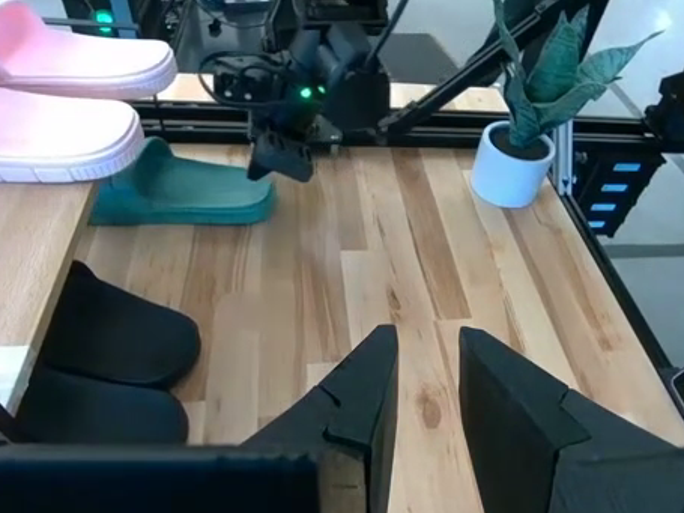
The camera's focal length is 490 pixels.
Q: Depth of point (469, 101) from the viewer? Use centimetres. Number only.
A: 80.3
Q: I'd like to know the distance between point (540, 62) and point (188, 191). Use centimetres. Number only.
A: 42.6
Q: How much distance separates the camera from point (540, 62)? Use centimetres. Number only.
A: 52.9
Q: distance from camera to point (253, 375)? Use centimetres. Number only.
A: 45.6
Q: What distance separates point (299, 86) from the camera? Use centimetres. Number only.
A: 49.8
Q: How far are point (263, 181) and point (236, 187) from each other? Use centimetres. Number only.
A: 3.3
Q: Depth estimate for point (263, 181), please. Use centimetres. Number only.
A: 60.8
